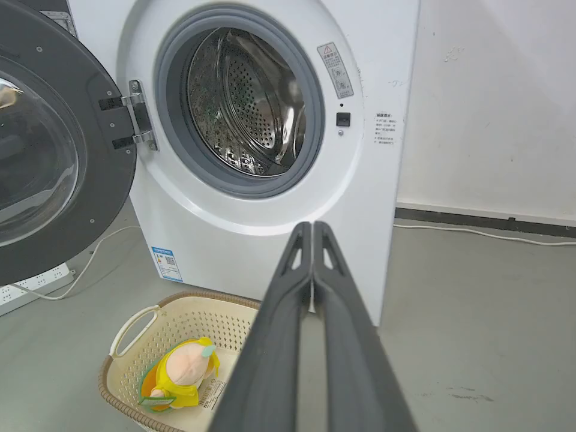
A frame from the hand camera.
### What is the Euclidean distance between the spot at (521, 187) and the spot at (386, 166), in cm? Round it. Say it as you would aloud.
Seventy-three centimetres.

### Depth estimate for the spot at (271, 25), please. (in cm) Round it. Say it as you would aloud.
Forty-four centimetres.

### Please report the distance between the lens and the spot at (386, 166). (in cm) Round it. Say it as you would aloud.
Forty-seven centimetres.

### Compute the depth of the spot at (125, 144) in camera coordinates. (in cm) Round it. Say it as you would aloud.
Fifty-nine centimetres.

